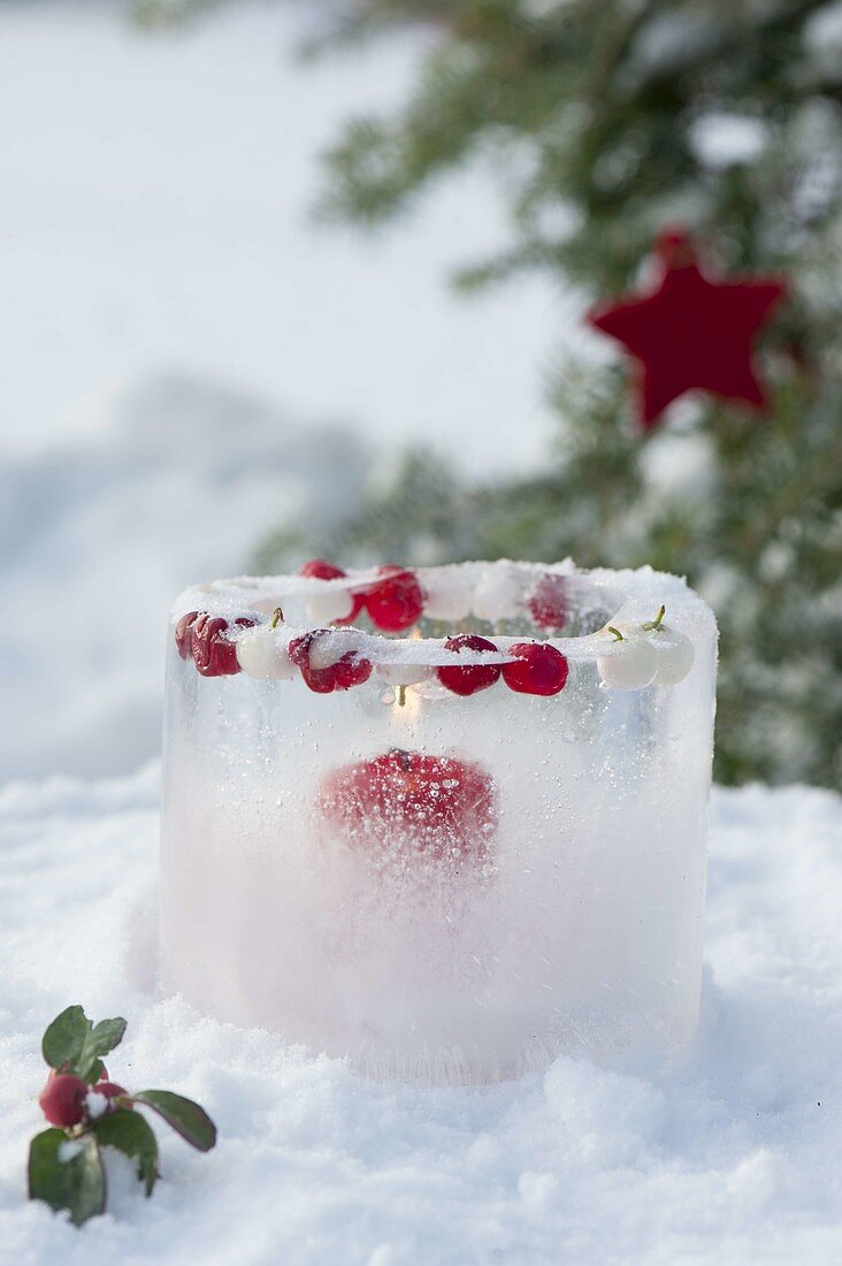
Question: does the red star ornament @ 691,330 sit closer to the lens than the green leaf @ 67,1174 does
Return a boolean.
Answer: False

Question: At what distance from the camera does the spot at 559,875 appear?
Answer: 577mm.

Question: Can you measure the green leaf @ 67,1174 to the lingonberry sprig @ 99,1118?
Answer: 17mm.

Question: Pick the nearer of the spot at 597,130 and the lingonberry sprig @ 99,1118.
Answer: The lingonberry sprig @ 99,1118.

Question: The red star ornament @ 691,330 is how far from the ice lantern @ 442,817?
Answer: 351mm.

